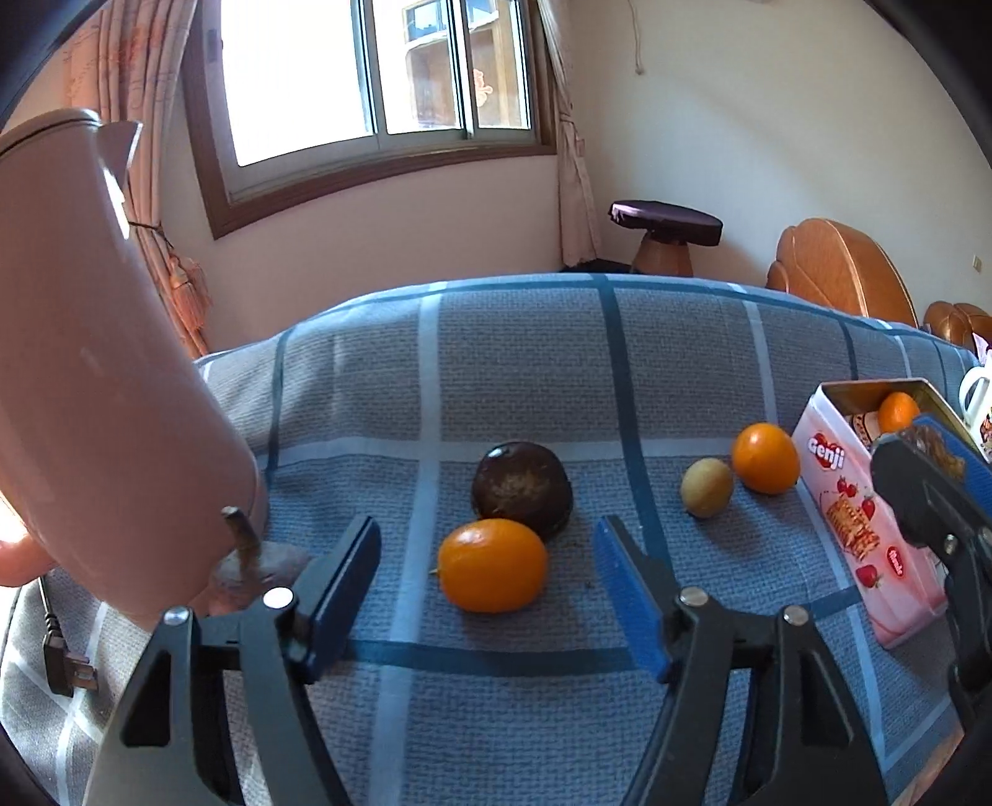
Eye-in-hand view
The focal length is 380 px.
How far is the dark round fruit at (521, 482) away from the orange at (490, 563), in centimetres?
4.0 centimetres
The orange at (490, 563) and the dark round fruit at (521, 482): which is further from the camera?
the dark round fruit
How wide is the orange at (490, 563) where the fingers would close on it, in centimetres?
3.9 centimetres
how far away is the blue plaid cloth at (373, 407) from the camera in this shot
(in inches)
8.1 inches
